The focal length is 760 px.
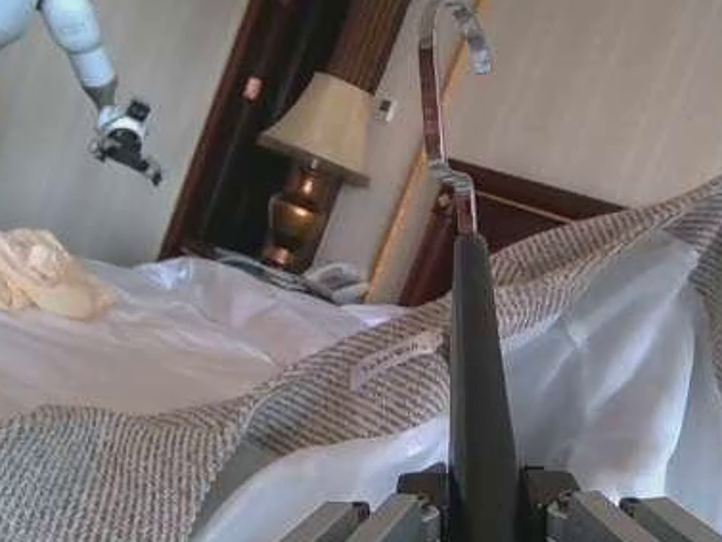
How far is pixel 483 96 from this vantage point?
8.733 ft

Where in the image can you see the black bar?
(479, 382)

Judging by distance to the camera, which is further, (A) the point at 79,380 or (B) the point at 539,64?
(B) the point at 539,64

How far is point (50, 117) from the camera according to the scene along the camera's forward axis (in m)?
3.54

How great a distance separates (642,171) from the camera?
2.16 m

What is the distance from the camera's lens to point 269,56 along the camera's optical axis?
3952 millimetres

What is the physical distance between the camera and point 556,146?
2392 mm

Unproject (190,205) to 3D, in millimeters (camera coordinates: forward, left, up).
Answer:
(3946, 849, 324)

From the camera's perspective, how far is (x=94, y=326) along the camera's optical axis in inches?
47.68

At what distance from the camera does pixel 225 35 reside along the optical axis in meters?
3.93

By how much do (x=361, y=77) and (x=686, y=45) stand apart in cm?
138.2

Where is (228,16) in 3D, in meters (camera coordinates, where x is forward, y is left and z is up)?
(3.905, 0.644, 1.260)

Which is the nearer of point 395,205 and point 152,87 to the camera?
point 395,205

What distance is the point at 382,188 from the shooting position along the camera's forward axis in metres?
2.94

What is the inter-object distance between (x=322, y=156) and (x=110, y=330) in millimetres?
1580

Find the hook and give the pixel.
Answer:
(431, 94)

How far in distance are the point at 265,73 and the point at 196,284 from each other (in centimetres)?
238.5

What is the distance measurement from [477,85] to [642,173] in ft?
2.54

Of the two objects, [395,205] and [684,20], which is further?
[395,205]
